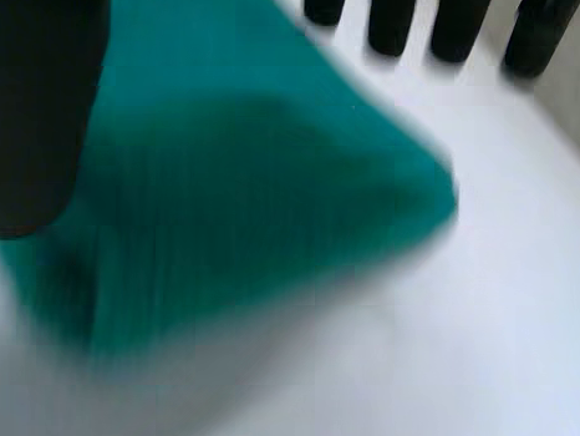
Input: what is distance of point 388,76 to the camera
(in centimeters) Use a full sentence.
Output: Relative to the camera, point 388,76 sits at a depth of 36.5 centimetres.
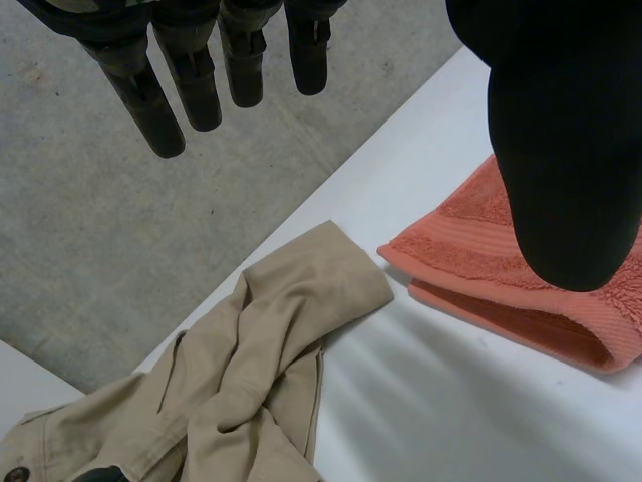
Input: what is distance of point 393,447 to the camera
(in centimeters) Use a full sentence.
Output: Relative to the camera, point 393,447 sits at a depth of 22.1 centimetres.
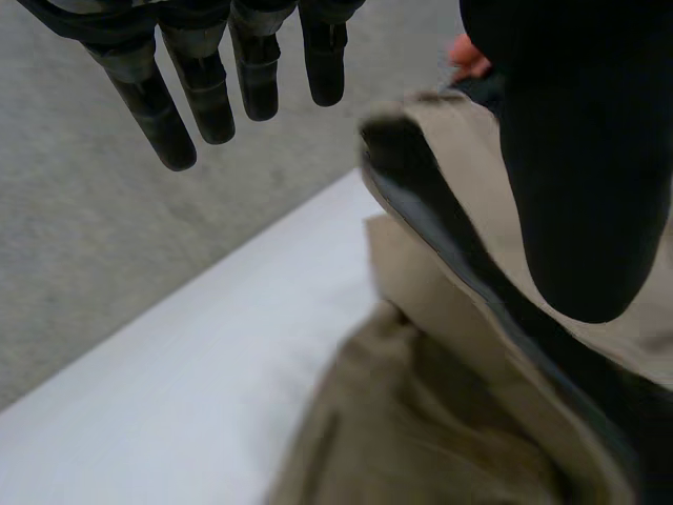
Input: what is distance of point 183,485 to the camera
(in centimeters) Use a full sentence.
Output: Relative to the camera, point 183,485 sits at a depth of 28.6 centimetres.
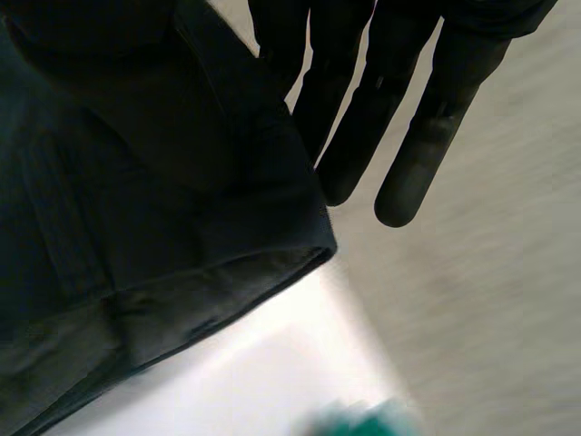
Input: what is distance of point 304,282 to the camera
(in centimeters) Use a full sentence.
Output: Relative to the camera, point 304,282 sits at a depth of 59.3 centimetres.
